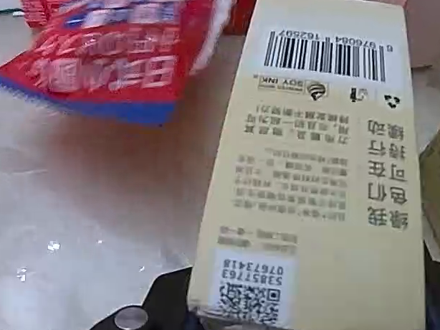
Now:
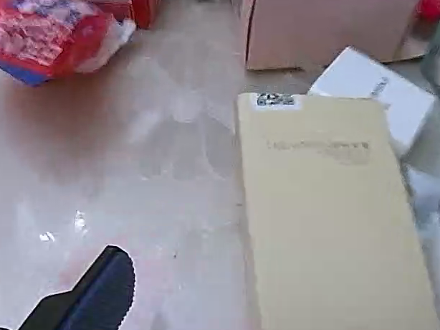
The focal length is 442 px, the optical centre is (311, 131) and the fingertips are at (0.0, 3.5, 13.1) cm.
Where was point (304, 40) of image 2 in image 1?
out of view
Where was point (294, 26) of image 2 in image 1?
[439, 25]
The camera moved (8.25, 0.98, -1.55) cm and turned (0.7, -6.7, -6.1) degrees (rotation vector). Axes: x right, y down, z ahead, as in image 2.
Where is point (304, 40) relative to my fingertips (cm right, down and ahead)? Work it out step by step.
Same point in image 1: out of view, so can't triangulate
Estimated depth: about 19.3 cm
Right of the camera = (x - centre x) * depth / focal length = (304 - 311) * 19.3 / 442 = -0.3 cm
Down from the camera = (y - centre y) * depth / focal length = (40 - 131) * 19.3 / 442 = -4.0 cm
Offset = (right, down, depth) - fingertips = (-0.3, -4.0, 19.3) - (0.0, 3.5, 13.1) = (-0.3, -7.5, 6.2) cm
Between the fingers? no
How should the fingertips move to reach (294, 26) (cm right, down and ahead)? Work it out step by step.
Same point in image 1: (439, 25)
Lens distortion: small
Without the rotation = (439, 25) rotated by (-0.7, 6.7, 6.1) degrees = (508, 44)
Shift in x = 508 - 294 = 214 px
Pixels from centre = 508 - 311 = 197 px
Depth = (focal length * move right - pixels from centre * move ahead) / shift = (442 * 8.25 - 197 * (-1.55)) / 214 = (3646.5 - (-305.35)) / 214 = 3951.85 / 214 = 18.5 cm
Right of the camera = (x - centre x) * depth / focal length = (294 - 311) * 18.5 / 442 = -0.7 cm
Down from the camera = (y - centre y) * depth / focal length = (26 - 131) * 18.5 / 442 = -4.4 cm
Offset = (right, down, depth) - fingertips = (-0.7, -4.4, 18.5) - (0.0, 3.5, 13.1) = (-0.7, -7.9, 5.4) cm
Between the fingers? no
